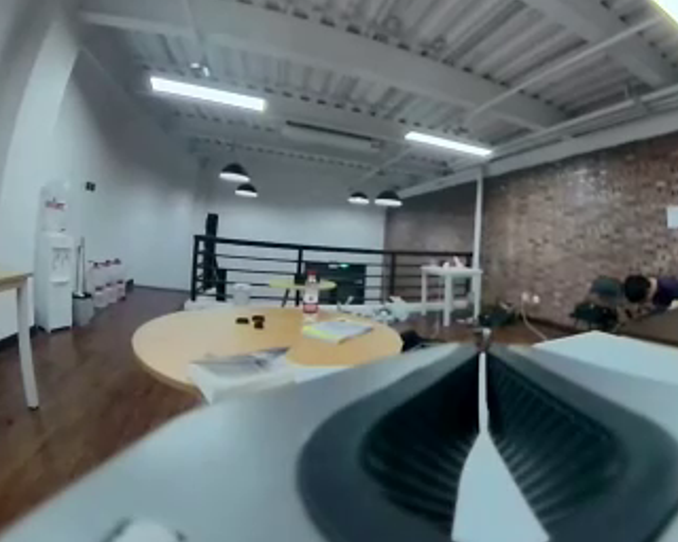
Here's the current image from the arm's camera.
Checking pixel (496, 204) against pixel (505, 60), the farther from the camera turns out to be pixel (496, 204).
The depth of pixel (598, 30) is 1.21 metres.
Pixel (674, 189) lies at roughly 1.80 metres from the camera.
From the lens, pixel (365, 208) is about 5.15 metres away.
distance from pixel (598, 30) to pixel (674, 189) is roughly 1.83 metres
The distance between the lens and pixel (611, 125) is 2.37 metres.
